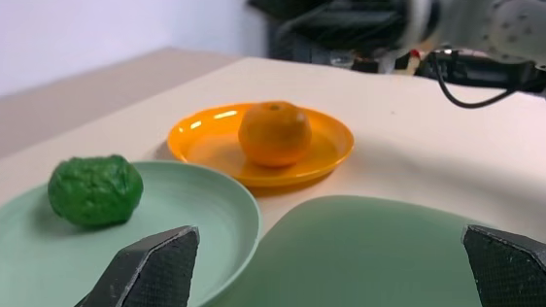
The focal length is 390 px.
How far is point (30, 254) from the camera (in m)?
0.27
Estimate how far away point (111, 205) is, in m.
0.28
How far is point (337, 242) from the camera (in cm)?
28.8
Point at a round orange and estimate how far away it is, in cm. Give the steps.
Pixel: (274, 133)
Opposite edges: (238, 134), (312, 134)
Span in pixels = 312 − 238 = 74 px
True span ≈ 7.2 cm
Depth = focal length × true span / span in pixels = 390 × 7.2 / 74 = 37.9 cm
